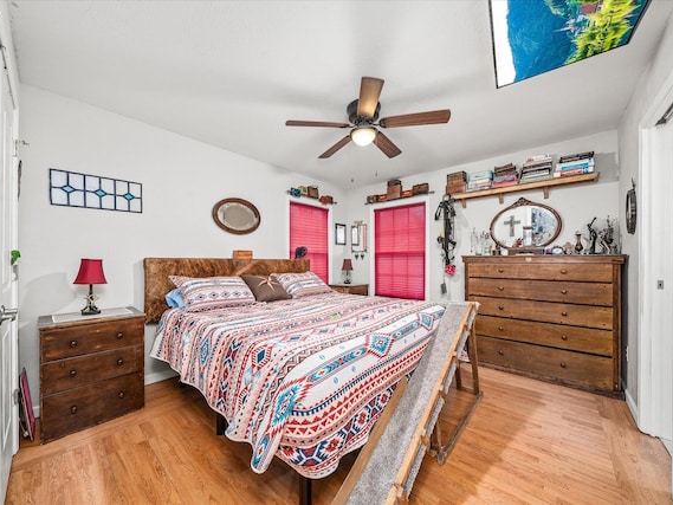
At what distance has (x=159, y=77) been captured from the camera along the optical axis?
2.07m

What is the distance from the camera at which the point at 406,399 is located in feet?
5.61

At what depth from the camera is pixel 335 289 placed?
15.0 ft

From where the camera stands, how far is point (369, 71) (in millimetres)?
2016

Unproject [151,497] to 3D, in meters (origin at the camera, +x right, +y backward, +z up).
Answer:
(-0.95, -1.45, -1.26)

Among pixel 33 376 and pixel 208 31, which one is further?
pixel 33 376

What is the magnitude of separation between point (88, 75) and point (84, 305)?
181 cm

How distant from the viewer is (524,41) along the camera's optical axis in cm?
177

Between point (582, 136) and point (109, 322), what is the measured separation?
15.7ft

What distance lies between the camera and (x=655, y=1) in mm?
1564

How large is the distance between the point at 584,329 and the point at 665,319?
0.81 m

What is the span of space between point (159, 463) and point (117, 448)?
0.36m

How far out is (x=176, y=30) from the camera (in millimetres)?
1646

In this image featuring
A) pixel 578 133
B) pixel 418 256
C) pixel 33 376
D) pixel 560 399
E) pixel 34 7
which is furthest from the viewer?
pixel 418 256

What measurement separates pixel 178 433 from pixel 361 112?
2.60m

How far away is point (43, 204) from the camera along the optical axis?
2206mm

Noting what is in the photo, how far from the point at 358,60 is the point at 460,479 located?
2580mm

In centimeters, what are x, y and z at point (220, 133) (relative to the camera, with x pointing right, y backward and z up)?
(-122, -298, 125)

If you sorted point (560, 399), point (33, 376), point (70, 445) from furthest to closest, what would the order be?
point (560, 399)
point (33, 376)
point (70, 445)

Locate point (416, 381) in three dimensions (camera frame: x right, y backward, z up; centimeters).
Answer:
(49, -183, -80)

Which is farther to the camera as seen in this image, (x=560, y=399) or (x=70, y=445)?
(x=560, y=399)

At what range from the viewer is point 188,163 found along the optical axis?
3097 mm

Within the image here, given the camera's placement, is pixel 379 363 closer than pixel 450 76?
Yes
